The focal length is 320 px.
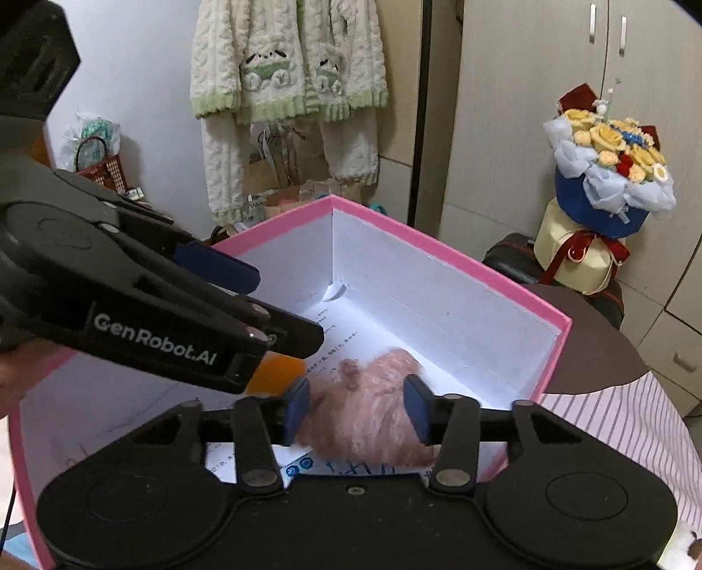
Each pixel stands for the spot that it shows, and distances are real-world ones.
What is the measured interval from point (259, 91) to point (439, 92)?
56.2 centimetres

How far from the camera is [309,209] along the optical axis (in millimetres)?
248

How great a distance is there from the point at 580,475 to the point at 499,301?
153 millimetres

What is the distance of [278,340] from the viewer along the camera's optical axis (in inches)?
4.98

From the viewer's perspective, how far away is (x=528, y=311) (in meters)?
0.178

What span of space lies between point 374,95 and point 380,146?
0.833 feet

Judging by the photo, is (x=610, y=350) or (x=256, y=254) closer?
(x=256, y=254)

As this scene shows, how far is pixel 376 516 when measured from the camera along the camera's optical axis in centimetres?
4.8

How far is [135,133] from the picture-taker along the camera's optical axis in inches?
36.74

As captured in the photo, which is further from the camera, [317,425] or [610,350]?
[610,350]

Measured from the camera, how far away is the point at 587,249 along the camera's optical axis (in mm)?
493

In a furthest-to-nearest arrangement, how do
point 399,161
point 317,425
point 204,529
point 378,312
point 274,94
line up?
1. point 399,161
2. point 274,94
3. point 378,312
4. point 317,425
5. point 204,529

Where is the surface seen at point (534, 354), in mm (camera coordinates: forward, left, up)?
(187, -116, -29)

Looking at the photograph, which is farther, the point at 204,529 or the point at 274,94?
the point at 274,94

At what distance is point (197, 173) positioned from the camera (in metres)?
1.245

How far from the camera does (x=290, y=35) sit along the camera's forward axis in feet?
1.926

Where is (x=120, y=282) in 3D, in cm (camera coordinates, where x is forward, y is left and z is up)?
(6.2, 5.4, 0.6)

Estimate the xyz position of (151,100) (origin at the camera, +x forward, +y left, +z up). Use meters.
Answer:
(0.897, 0.798, 0.820)

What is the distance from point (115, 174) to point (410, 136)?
105.1 centimetres

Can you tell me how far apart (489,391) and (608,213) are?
16.41 inches

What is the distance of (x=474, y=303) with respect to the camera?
20.7cm

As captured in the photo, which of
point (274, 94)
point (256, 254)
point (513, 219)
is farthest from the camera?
point (513, 219)

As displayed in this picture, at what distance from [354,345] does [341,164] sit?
36.06 inches
